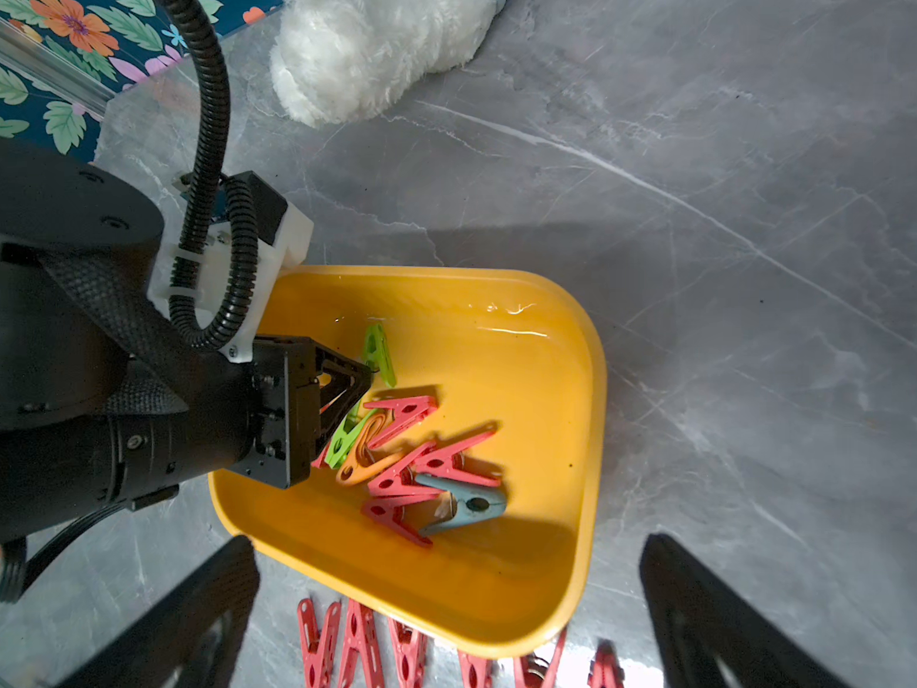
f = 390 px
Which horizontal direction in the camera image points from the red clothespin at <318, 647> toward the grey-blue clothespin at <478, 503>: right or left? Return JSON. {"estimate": "right"}
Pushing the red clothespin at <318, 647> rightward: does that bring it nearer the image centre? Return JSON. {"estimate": "yes"}
